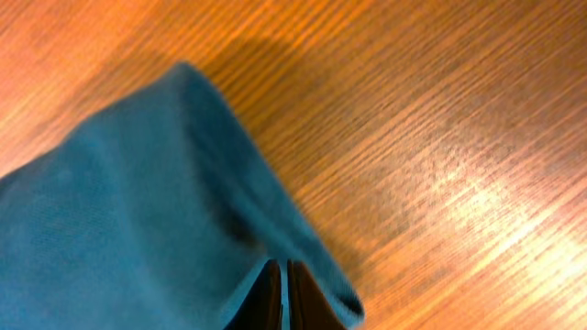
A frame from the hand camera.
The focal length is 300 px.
How far should the hand move laterally to line up with the blue fabric located at [149, 214]? No need to be exact.
Maybe 6 centimetres to the left.
if the hand moves 1 centimetre straight ahead, does it still fall short of the blue fabric located at [149, 214]
Yes or no?
Yes
